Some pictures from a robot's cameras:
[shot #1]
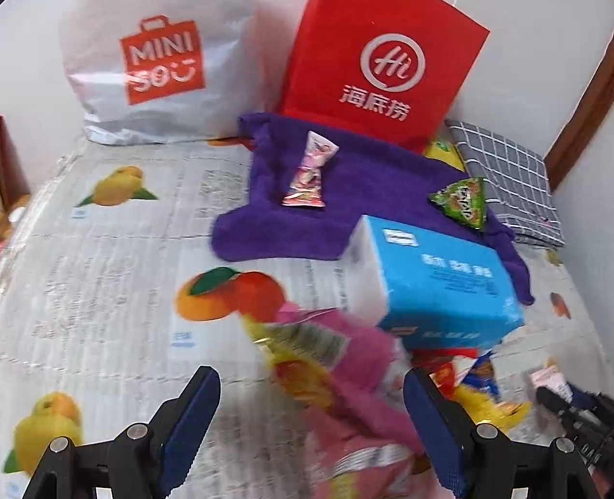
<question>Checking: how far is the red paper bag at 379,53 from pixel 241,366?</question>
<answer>36.8 centimeters.</answer>
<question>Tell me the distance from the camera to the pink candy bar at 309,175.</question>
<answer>30.6 centimeters.</answer>
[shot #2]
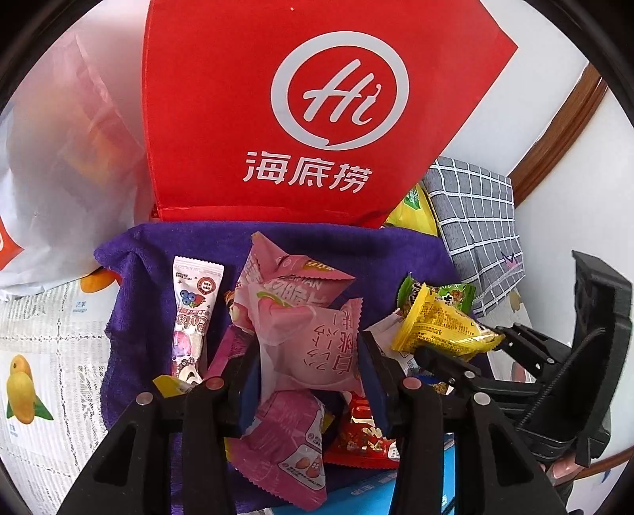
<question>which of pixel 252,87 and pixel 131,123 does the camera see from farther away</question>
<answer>Pixel 131,123.</answer>
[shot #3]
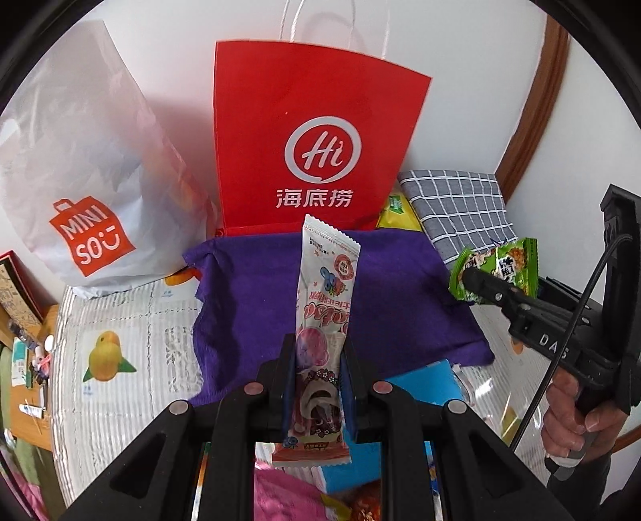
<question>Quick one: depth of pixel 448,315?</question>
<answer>31.3 centimeters.</answer>
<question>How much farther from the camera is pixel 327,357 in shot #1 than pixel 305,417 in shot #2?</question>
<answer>2.2 centimeters.</answer>
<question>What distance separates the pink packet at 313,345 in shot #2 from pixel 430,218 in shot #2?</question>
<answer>24.8 centimeters.</answer>
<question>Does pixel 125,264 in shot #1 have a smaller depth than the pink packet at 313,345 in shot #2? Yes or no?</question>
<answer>No.</answer>
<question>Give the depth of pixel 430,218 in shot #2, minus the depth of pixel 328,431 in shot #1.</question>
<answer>15.9 centimeters.</answer>
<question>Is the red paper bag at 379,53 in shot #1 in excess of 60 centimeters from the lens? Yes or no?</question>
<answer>No.</answer>
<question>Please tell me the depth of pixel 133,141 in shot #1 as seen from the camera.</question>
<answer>30.9 centimeters.</answer>
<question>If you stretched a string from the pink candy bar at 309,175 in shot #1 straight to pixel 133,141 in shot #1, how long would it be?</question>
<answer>22.6 centimeters.</answer>
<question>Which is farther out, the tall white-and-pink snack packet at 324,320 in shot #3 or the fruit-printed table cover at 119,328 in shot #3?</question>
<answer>The fruit-printed table cover.</answer>
